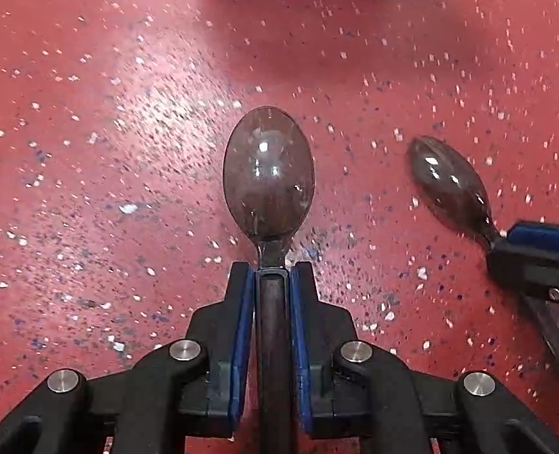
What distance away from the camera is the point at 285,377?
108 mm

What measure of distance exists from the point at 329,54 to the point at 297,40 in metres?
0.020

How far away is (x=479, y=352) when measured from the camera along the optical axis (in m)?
0.144

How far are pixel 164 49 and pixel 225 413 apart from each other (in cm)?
18.2

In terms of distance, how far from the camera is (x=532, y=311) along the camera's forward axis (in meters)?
0.151

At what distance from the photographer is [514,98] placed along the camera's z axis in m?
0.201

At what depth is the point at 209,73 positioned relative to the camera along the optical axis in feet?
0.606

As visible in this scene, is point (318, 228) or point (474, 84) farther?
point (474, 84)

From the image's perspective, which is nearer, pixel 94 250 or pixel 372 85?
pixel 94 250

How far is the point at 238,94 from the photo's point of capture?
18.1 cm

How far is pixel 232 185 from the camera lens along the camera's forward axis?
134 millimetres

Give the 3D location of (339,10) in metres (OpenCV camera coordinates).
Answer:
(0.037, -0.130, 0.213)

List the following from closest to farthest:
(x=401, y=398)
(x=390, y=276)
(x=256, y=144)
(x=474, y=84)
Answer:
(x=401, y=398)
(x=256, y=144)
(x=390, y=276)
(x=474, y=84)

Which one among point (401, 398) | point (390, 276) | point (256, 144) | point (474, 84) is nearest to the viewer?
point (401, 398)

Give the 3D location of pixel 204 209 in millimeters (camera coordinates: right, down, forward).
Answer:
(-30, -7, 157)

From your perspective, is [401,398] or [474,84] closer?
[401,398]

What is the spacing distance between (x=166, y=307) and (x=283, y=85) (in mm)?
117

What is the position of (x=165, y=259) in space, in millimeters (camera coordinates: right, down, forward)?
(-44, 13, 148)

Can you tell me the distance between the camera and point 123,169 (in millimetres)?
161

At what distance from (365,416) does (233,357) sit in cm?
3.0

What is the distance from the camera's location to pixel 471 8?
0.765ft

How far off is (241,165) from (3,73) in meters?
0.165

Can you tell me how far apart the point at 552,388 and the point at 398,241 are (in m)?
0.105
